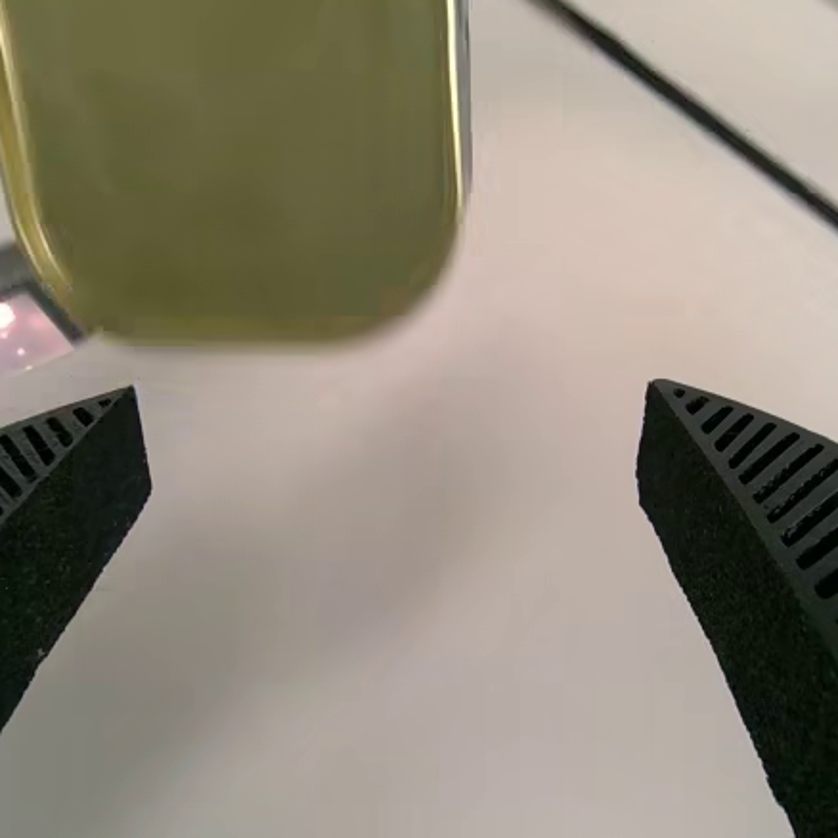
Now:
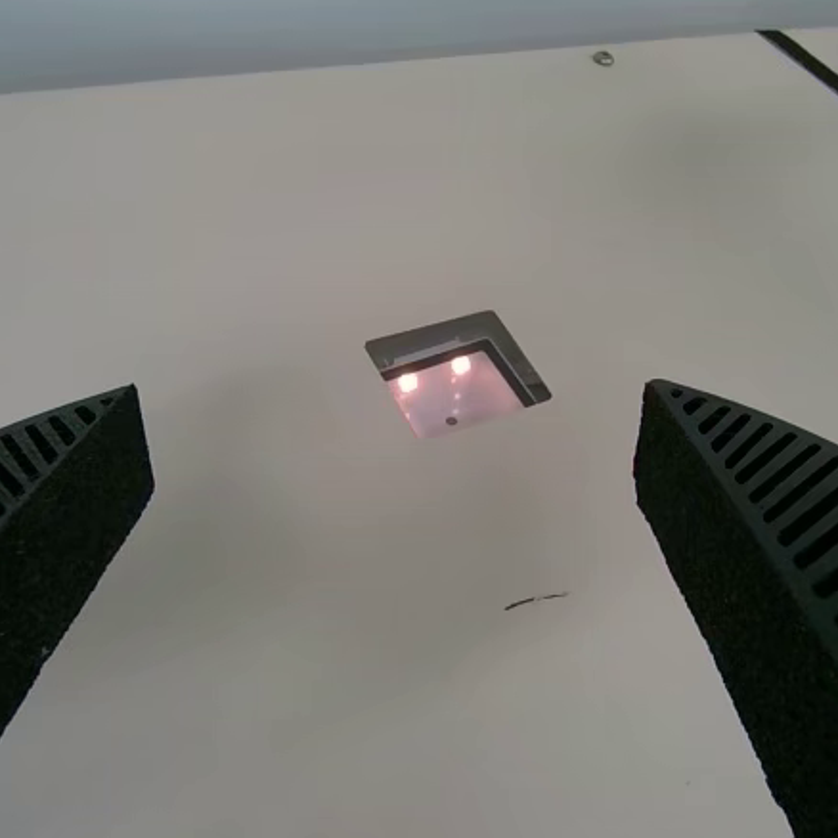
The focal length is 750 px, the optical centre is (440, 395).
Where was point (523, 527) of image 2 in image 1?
hidden
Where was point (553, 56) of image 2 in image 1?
out of view
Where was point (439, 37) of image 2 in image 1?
out of view
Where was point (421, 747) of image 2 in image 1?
out of view
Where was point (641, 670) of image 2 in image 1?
[209, 636]
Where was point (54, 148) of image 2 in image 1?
out of view
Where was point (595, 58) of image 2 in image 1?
out of view
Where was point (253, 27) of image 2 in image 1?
out of view
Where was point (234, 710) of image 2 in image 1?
out of view
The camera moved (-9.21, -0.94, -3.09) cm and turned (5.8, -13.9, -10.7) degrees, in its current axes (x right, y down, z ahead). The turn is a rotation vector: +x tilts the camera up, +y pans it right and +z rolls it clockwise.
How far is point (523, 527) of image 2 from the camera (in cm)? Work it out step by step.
Same point in image 1: hidden, so can't triangulate
Depth by eye ≈ 26.4 cm
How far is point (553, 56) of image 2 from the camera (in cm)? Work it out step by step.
Same point in image 1: out of view, so can't triangulate
Depth by eye ≈ 47.7 cm
